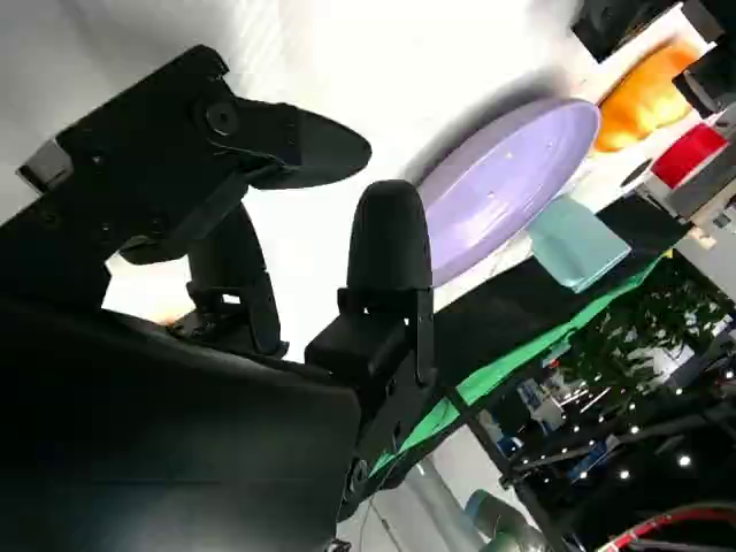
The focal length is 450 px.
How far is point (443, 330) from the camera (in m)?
0.944
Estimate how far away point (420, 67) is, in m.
0.196
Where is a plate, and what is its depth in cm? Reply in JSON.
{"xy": [506, 184], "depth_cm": 37.0}
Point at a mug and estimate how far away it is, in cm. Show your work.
Position in the image: (575, 242)
Edges: (547, 271), (598, 219)
Size in the image = √((598 − 547)² + (271 − 219)²) = 73 px
Actual size ≈ 8.2 cm
Distance = focal length × actual size / size in the image = 450 × 8.2 / 73 = 50.5 cm
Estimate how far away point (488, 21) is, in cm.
19.6
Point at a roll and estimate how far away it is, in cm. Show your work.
Position in the image: (644, 98)
Edges: (625, 74), (666, 126)
Size in the image = √((666 − 625)² + (126 − 74)²) = 66 px
Actual size ≈ 5.3 cm
Distance = focal length × actual size / size in the image = 450 × 5.3 / 66 = 36.1 cm
